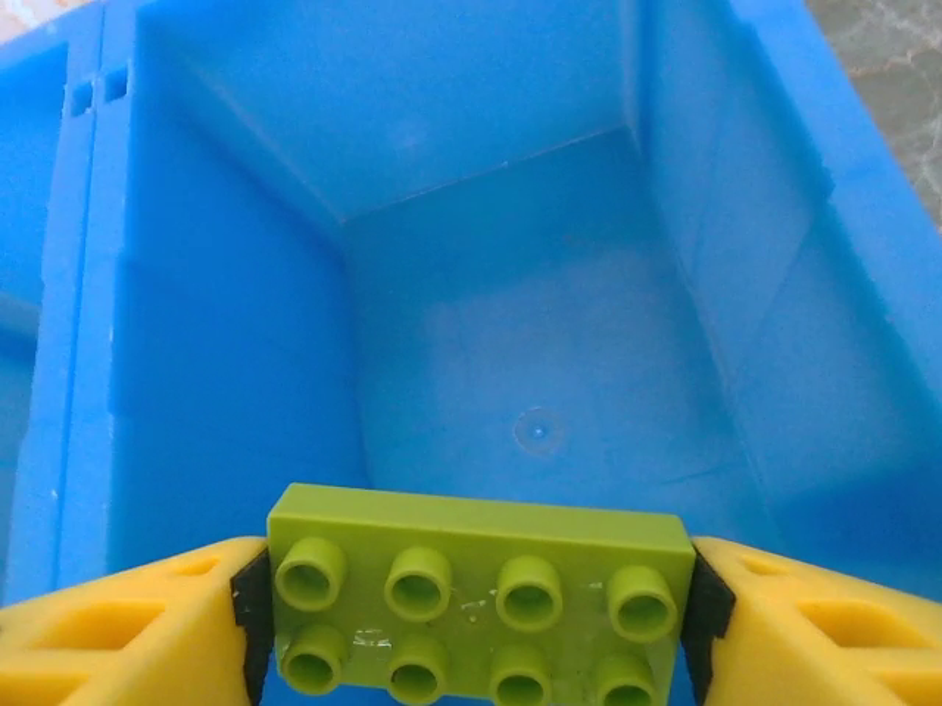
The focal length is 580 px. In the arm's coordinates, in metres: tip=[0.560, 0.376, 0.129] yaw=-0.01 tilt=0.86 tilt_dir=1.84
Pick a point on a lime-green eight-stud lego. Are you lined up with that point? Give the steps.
Lime-green eight-stud lego: at (479, 581)
Where the gripper would land if lowered vertically: (479, 564)
Error right in the picture ≈ 0.002 m
Error up in the picture ≈ -0.002 m
Picture right, in the arm's axes = (cos(yaw), sin(yaw)) = (cos(-0.01), sin(-0.01)) = (1.000, -0.010)
Picture up, in the arm's axes = (-sin(yaw), cos(yaw)) = (0.010, 1.000)
Move = error right · picture right + error up · picture up = 0.002 · (1.000, -0.010) + (-0.002) · (0.010, 1.000) = (0.002, -0.002) m
Target = tip + move = (0.560, 0.376) + (0.002, -0.002) = (0.562, 0.374) m
Distance to move = √(0.002² + (-0.002)²) = 0.003 m
Lined up (within 0.02 m)? 0.003 < 0.02, so yes
